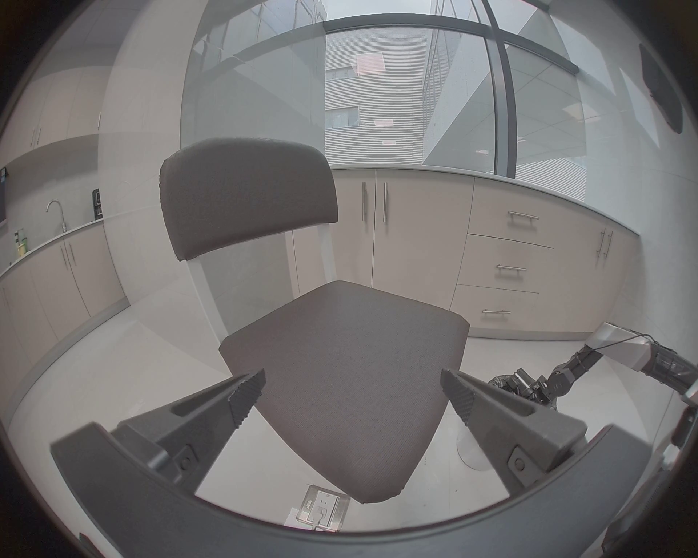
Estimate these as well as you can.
- camera to point (475,190) distance pls
- 58.1 centimeters
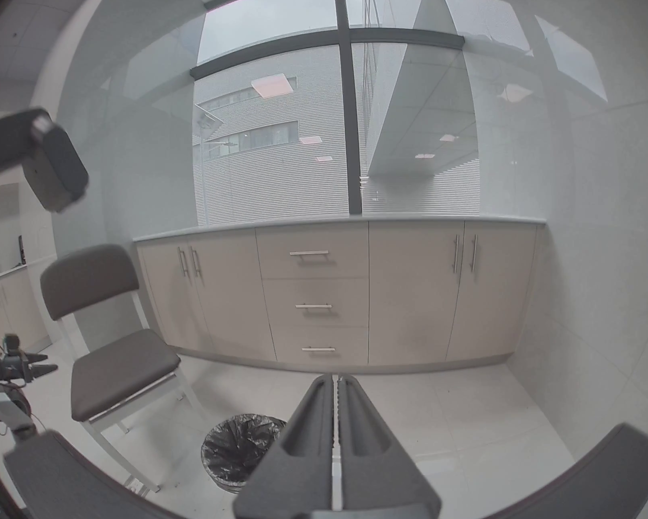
- camera to point (255,326) distance pls
- 93.7 centimeters
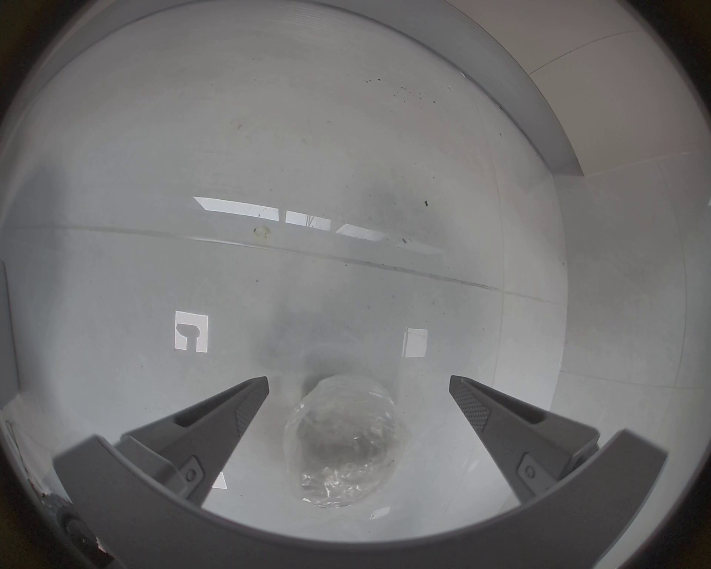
- camera to point (528,320) distance pls
- 23.6 centimeters
